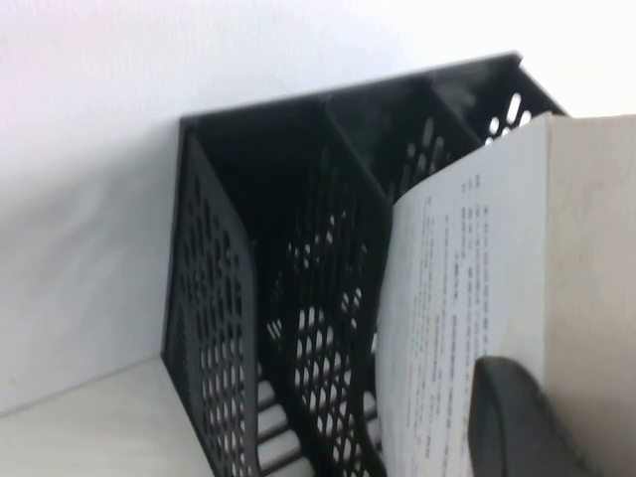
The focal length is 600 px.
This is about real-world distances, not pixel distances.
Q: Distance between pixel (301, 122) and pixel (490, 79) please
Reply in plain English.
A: Roughly 158 mm in a straight line.
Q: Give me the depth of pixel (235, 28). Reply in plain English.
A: 281 mm.
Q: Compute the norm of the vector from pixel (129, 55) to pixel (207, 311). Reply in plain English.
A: Roughly 172 mm.
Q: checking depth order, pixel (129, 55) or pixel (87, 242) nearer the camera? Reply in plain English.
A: pixel (129, 55)
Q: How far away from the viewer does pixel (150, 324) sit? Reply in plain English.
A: Close to 477 mm.
